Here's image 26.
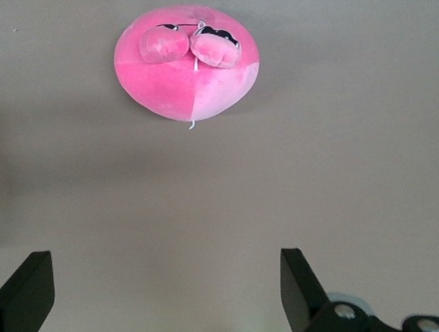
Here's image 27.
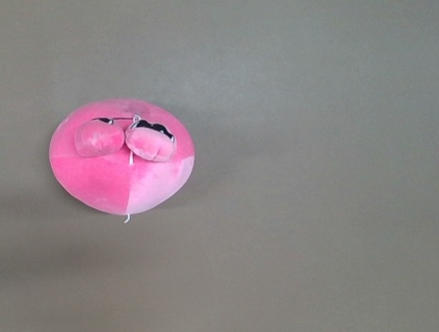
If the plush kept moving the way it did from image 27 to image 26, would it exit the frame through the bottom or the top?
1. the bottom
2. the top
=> 2.
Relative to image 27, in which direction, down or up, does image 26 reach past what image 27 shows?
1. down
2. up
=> 1.
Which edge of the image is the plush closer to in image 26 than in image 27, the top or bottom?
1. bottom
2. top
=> 2.
